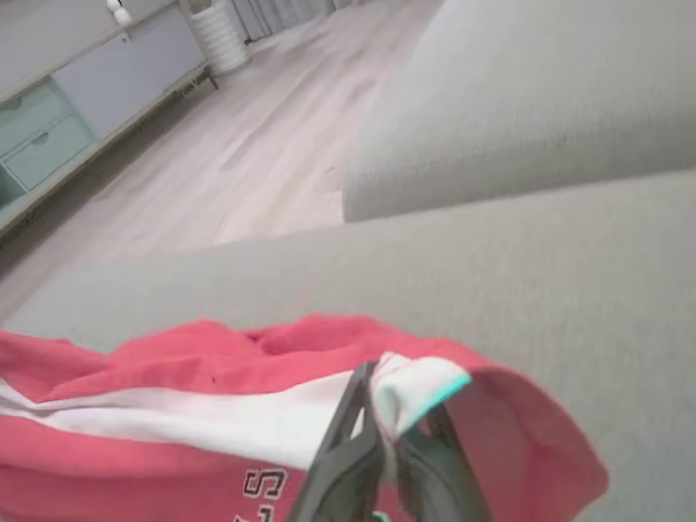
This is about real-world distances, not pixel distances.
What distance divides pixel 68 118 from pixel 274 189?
1.249 meters

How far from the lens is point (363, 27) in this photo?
3.019 metres

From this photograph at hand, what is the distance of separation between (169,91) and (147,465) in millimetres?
2946

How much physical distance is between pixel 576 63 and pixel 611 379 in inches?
18.97

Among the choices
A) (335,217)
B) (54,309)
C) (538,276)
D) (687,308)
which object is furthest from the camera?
(335,217)

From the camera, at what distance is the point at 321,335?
0.258 meters

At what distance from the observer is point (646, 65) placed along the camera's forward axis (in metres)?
0.525

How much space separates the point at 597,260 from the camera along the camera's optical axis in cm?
29.4

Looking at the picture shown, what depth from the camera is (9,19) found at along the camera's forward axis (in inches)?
98.73

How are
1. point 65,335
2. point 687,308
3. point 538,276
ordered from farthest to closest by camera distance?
point 65,335 → point 538,276 → point 687,308

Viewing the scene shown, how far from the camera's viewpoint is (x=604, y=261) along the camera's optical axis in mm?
290

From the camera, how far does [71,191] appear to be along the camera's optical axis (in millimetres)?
2621

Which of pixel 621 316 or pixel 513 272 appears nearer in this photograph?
pixel 621 316

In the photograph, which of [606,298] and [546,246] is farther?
[546,246]

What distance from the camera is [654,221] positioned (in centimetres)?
30.7

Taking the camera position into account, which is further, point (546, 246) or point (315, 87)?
point (315, 87)

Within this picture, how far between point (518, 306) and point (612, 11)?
576 mm

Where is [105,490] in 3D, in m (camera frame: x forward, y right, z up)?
(0.197, -0.102, -0.096)

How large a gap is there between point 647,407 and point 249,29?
4.381 m

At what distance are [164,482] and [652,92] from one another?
556 millimetres

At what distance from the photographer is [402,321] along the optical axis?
0.310m

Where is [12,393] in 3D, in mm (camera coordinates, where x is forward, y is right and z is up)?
(234, -161, -64)

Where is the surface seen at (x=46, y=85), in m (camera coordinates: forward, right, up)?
(2.230, -1.261, 0.729)
